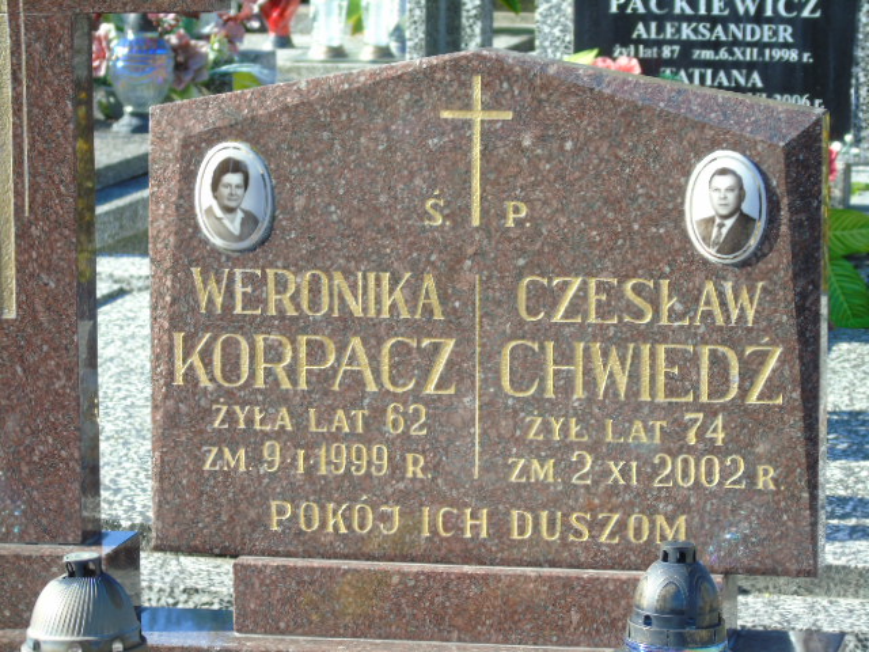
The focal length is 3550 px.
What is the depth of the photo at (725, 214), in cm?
385.0
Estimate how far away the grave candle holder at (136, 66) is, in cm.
700.0
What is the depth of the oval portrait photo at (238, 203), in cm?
398.5
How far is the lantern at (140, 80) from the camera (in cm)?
700.0
